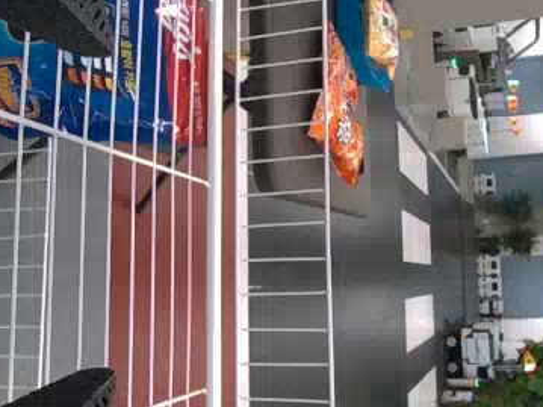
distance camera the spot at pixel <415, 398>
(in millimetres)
5720
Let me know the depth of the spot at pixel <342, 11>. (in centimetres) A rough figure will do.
148
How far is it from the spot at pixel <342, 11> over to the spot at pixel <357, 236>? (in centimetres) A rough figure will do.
305
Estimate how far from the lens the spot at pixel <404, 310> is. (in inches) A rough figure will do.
219
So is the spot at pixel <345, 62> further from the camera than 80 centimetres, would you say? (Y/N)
Y
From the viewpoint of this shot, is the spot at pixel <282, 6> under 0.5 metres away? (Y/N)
N
